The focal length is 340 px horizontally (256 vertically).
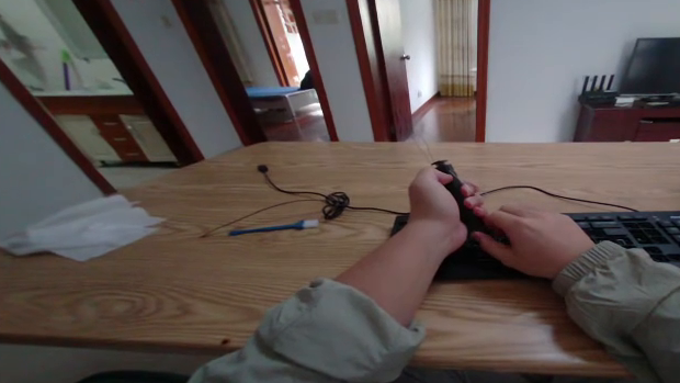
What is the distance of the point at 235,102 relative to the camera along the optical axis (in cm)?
306.6

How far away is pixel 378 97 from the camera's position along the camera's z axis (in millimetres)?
2800

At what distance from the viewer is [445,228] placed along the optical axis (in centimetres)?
29.5

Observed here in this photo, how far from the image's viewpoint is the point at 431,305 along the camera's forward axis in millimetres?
305

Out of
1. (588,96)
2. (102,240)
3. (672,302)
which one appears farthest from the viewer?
(588,96)

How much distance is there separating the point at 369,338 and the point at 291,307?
0.198 ft

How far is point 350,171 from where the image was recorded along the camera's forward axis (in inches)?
28.40

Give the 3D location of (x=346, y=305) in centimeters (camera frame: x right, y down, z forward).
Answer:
(0.4, 10.3, 23.3)

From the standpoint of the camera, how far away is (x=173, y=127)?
9.278 feet

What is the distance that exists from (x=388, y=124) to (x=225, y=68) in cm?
121.3

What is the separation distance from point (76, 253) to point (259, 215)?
0.703ft

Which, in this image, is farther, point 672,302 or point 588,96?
point 588,96

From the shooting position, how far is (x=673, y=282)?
7.31 inches

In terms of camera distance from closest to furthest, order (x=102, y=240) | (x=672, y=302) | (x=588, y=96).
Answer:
(x=672, y=302), (x=102, y=240), (x=588, y=96)

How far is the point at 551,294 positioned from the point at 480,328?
83 mm

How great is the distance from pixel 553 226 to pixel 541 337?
0.133m

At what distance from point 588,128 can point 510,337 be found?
2332 mm

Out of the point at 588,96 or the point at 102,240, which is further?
the point at 588,96

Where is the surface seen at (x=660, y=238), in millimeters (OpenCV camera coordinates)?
(367, 66, 300)

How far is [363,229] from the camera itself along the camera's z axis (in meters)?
0.486

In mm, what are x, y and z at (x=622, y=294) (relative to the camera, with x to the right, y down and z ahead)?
(208, 101, 196)

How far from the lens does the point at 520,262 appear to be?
280mm
